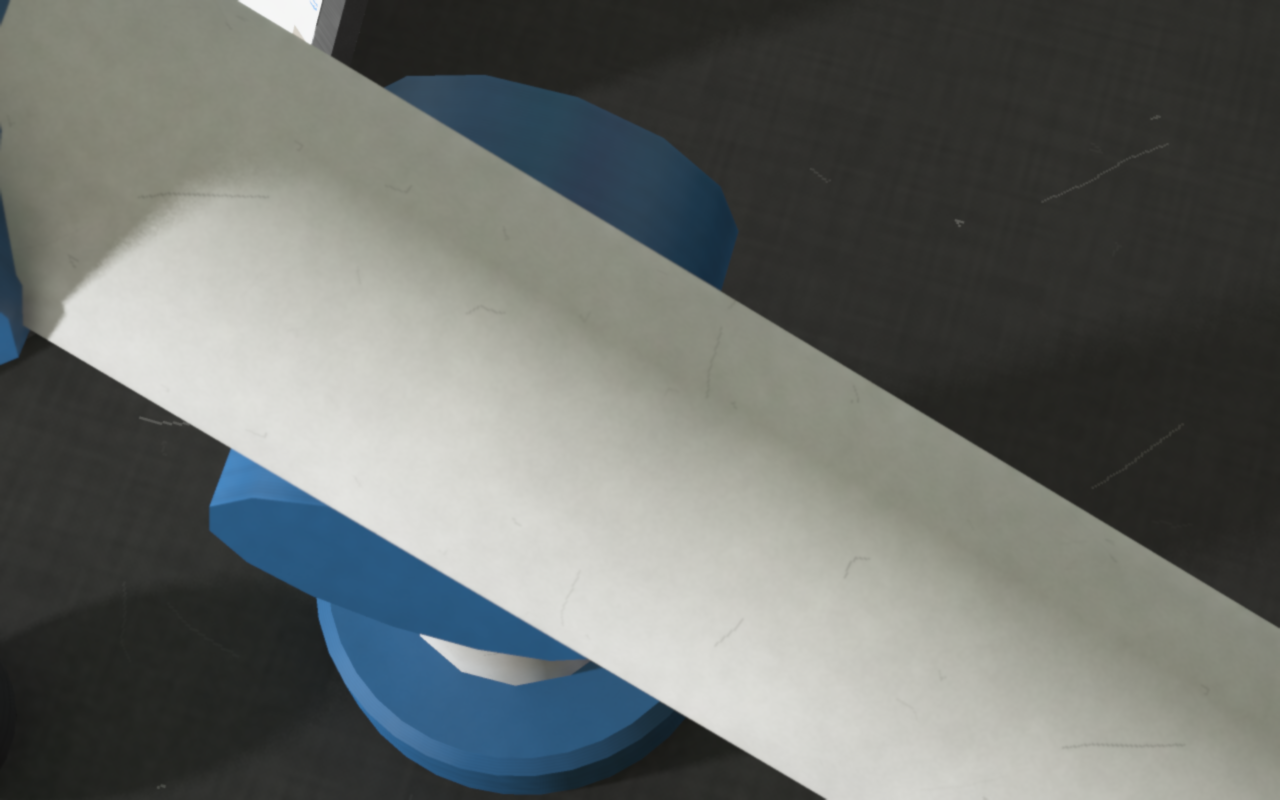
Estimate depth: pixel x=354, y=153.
33.4 centimeters
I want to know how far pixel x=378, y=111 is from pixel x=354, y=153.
1.2 centimeters
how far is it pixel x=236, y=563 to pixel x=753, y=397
30.4 centimeters
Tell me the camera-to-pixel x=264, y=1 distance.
61.8 centimeters
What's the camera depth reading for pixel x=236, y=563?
60.6 centimeters
